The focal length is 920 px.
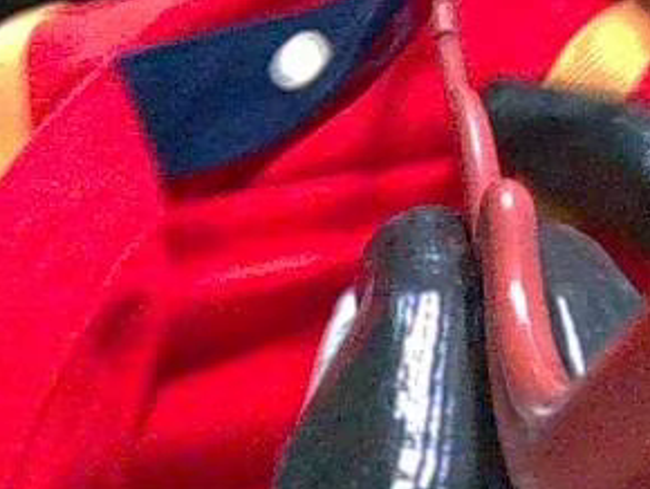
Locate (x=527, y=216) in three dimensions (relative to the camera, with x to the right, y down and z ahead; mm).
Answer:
(18, -2, 77)

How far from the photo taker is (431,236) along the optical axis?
0.083 m

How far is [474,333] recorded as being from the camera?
7.1 centimetres

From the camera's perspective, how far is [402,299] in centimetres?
7.3

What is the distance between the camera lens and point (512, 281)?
0.229 feet

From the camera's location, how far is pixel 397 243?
0.083 meters

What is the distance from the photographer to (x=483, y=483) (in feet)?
0.201

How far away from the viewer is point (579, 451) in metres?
0.057

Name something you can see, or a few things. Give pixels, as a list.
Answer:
- red wire (503, 290)

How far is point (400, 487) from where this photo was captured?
6.0 cm
